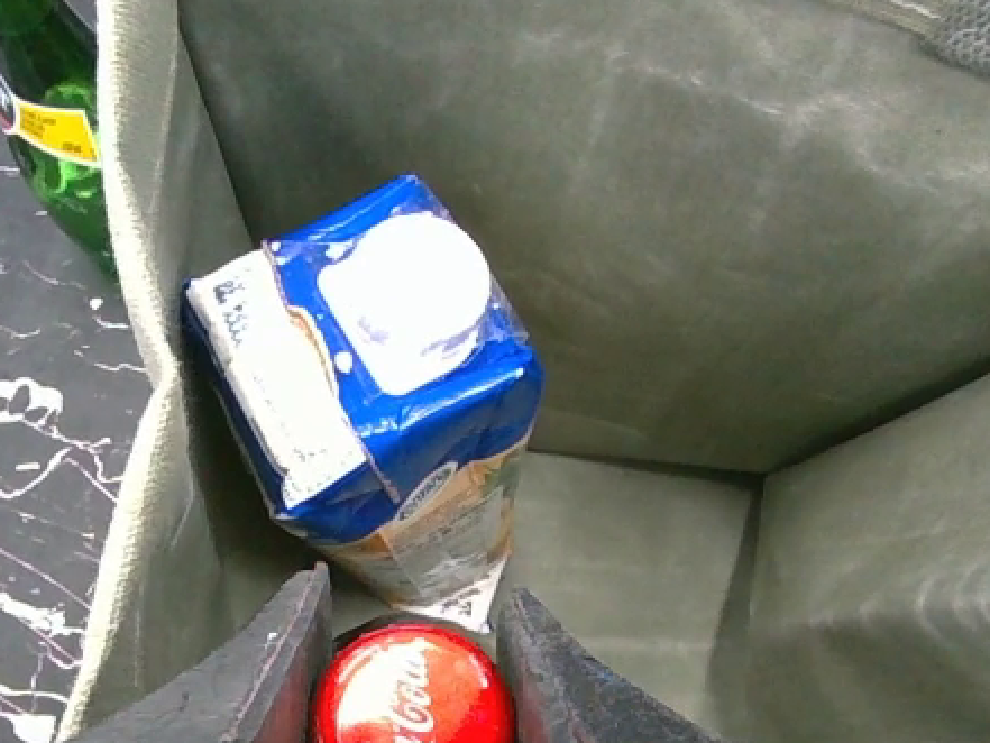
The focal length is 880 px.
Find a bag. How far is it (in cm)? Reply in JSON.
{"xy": [813, 209], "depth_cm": 21.7}
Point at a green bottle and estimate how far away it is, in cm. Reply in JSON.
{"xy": [41, 50], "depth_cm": 32.1}
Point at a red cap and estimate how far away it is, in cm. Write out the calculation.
Location: (409, 708)
Endpoints: (313, 727), (512, 727)
Size in pixels = 512 − 313 = 199 px
True size ≈ 2.6 cm
Distance from the camera = focal length × true size ÷ size in pixels = 880 × 2.6 ÷ 199 = 11.5 cm
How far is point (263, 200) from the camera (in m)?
0.241
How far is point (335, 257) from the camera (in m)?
0.187
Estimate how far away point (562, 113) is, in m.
0.211
